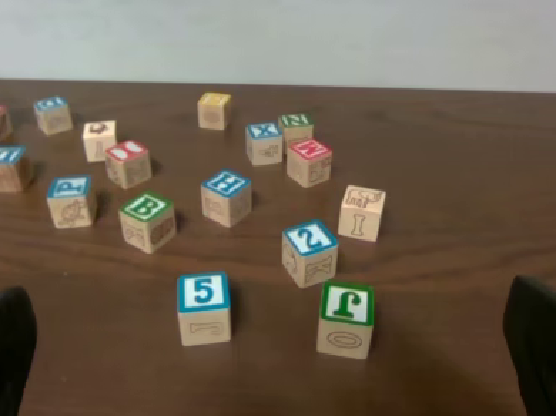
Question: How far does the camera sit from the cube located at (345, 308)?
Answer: 26 cm

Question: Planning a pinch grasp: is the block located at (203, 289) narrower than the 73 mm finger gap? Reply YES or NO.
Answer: YES

